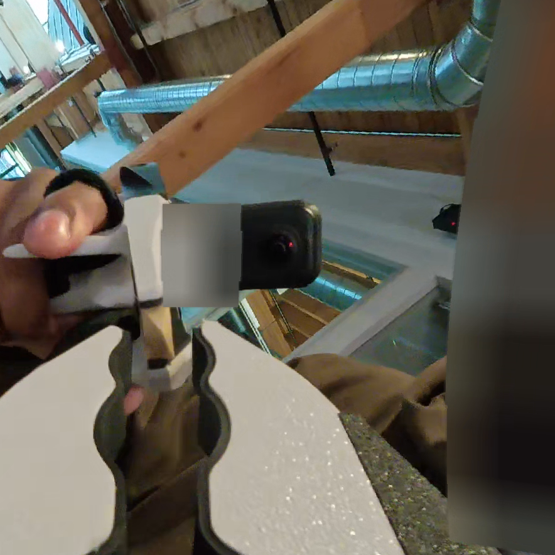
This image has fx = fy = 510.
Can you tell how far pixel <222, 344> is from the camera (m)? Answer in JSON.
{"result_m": 0.115}

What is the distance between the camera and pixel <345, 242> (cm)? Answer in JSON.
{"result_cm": 352.4}

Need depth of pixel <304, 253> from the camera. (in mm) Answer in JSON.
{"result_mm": 279}

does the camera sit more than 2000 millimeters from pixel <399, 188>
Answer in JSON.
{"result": true}

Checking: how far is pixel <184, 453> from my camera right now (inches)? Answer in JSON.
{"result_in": 15.4}

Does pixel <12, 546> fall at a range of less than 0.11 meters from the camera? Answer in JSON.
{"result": true}

